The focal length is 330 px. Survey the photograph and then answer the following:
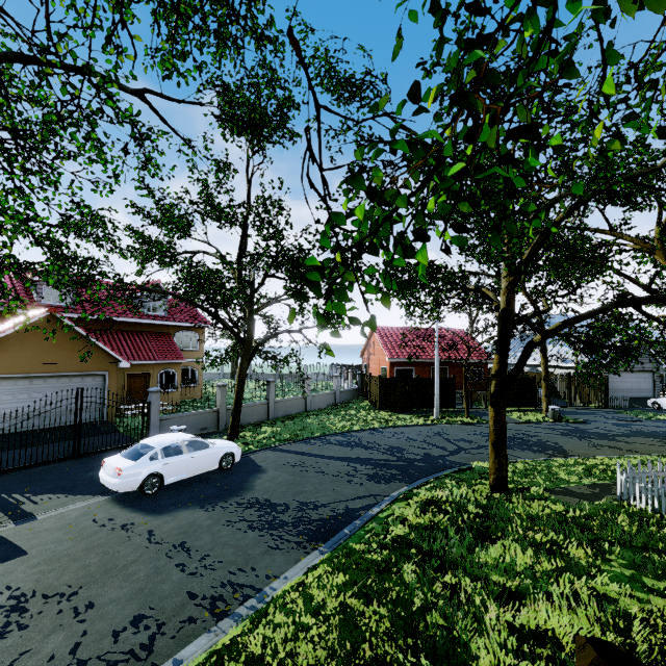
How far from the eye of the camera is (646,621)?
17.9 feet

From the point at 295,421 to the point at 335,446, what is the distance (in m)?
5.30

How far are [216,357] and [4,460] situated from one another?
9.61 metres

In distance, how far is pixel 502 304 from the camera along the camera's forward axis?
1017cm

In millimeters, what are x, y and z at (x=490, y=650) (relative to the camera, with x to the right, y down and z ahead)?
(2251, 4538, 4754)

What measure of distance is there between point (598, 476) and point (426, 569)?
959cm

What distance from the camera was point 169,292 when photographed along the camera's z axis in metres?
16.3

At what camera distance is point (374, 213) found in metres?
2.42

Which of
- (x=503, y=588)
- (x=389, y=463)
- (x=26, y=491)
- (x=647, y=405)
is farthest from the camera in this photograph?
(x=647, y=405)

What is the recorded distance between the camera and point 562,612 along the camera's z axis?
5.70 metres

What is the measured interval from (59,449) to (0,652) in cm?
1116

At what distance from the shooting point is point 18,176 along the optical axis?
371 inches

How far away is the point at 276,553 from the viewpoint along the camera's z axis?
24.3 feet

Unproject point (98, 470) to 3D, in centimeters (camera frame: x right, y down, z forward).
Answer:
(-835, 490, 1184)

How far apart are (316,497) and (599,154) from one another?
10.4 metres

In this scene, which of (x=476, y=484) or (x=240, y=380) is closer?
(x=476, y=484)

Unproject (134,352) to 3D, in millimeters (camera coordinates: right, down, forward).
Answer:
(-13515, 1313, 22703)

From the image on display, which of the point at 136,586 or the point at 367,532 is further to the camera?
the point at 367,532

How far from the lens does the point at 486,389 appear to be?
1188 inches

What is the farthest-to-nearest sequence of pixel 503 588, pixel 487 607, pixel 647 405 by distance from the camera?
pixel 647 405 > pixel 503 588 > pixel 487 607

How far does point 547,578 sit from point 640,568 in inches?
84.1

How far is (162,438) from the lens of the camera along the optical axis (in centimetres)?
1128

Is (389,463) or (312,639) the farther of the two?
(389,463)
